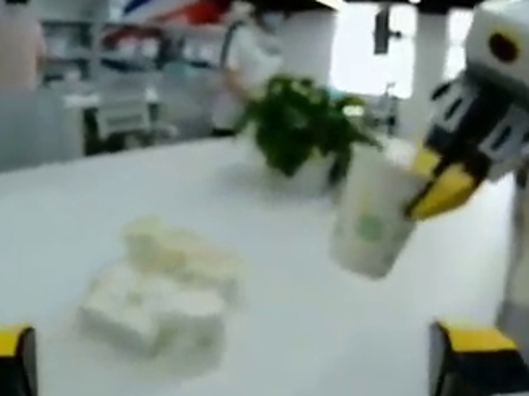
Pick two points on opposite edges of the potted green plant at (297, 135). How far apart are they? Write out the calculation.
Actual size ≈ 27.9 cm
Edge pixels: (266, 163), (346, 94)
Apparent size = √((346 - 266)² + (163 - 94)²) = 106 px
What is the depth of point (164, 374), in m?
0.34
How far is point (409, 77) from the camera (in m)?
4.91
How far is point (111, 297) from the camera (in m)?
0.38
